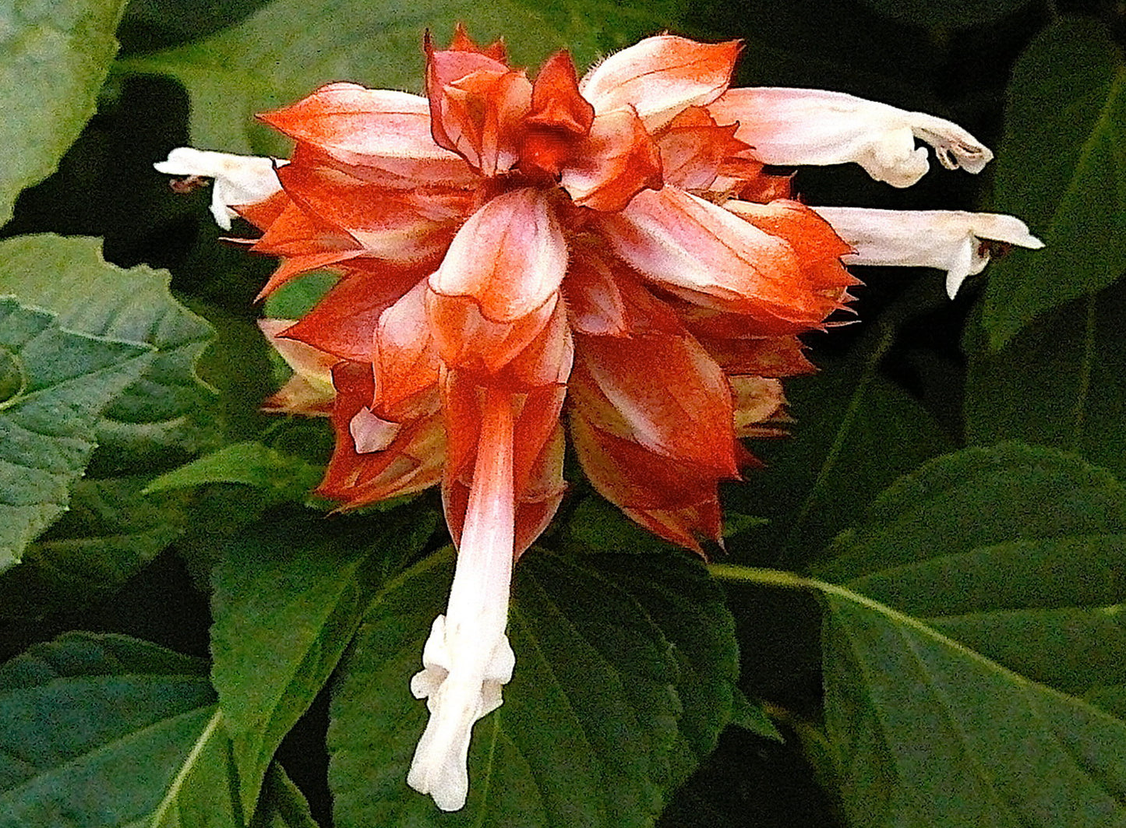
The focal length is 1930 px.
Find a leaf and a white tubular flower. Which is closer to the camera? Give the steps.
Leaf: at (293, 619), depth ~ 17.4 cm
White tubular flower: at (471, 622), depth ~ 14.3 cm
Comparison: 14.3 < 17.4
Closer to the camera: white tubular flower
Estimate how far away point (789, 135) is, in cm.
16.2
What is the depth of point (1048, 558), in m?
0.195
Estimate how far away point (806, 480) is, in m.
0.235
